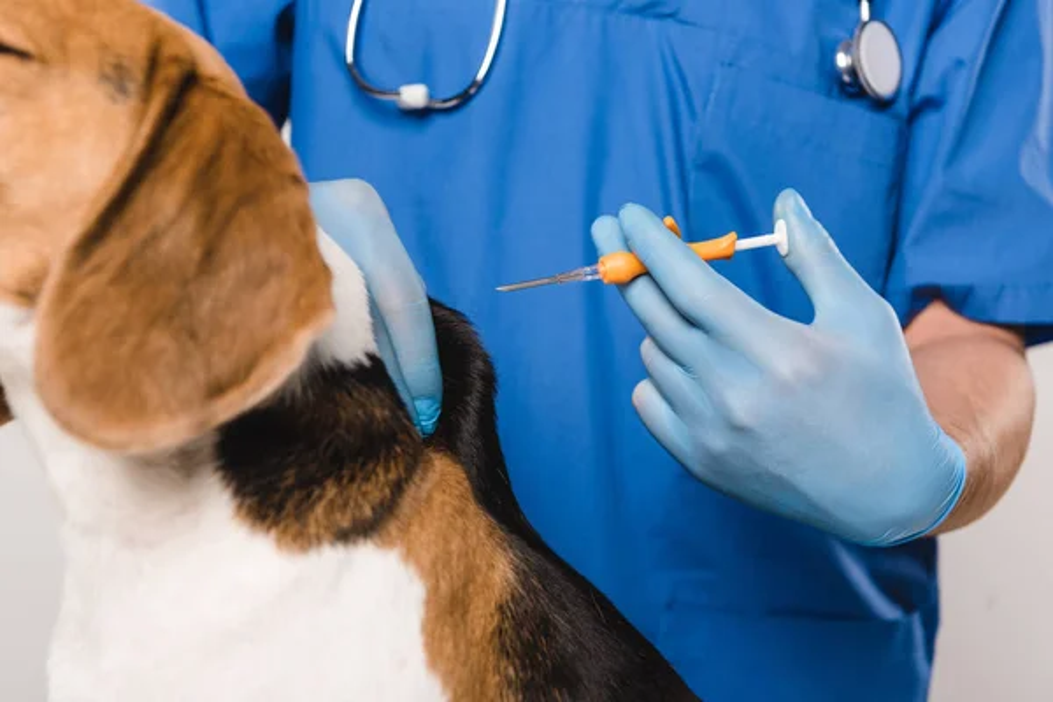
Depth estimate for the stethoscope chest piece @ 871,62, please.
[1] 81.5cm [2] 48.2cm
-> 1
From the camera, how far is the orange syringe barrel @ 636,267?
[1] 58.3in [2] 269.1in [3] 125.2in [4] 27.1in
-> 4
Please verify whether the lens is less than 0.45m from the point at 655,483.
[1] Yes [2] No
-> 2
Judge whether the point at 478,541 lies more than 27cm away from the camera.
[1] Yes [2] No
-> 1
